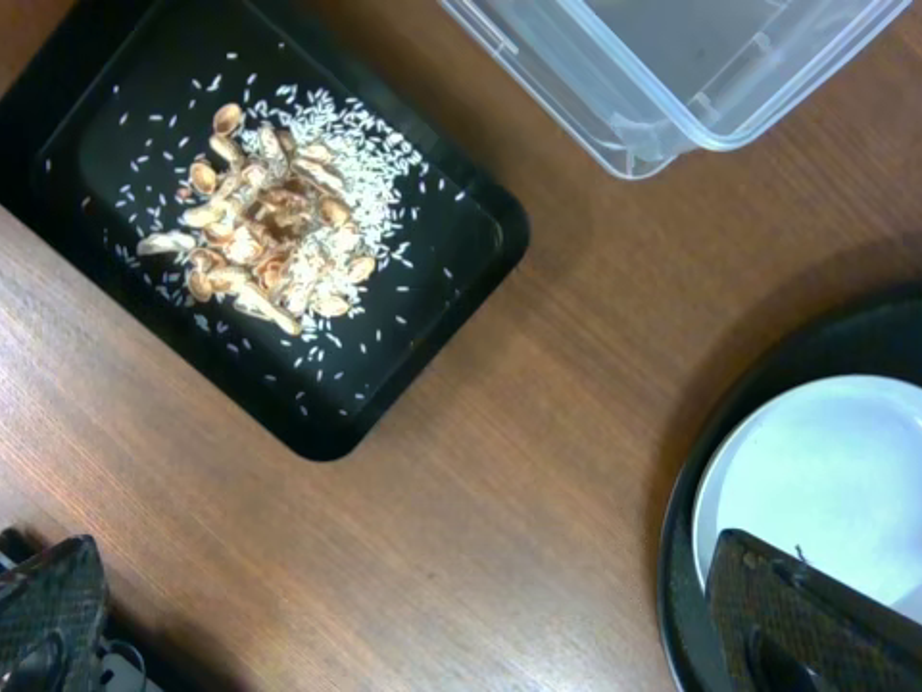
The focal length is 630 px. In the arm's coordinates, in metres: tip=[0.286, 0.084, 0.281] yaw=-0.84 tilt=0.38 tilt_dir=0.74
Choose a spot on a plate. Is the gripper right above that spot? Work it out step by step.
Plate: at (853, 473)
Going straight down, the gripper lands at: (412, 367)
Offset right in the picture ≈ 0.276 m
Offset up in the picture ≈ -0.064 m
Picture right, in the arm's axes = (cos(yaw), sin(yaw)) = (cos(-0.84), sin(-0.84)) = (0.667, -0.745)
Picture up, in the arm's axes = (-sin(yaw), cos(yaw)) = (0.745, 0.667)
Move = offset right · picture right + offset up · picture up = 0.276 · (0.667, -0.745) + (-0.064) · (0.745, 0.667) = (0.136, -0.248) m
New position = tip + move = (0.286, 0.084) + (0.136, -0.248) = (0.422, -0.164) m
Distance to move = √(0.136² + (-0.248)²) = 0.283 m
Lined up (within 0.02 m)? 0.283 ≥ 0.02, so no
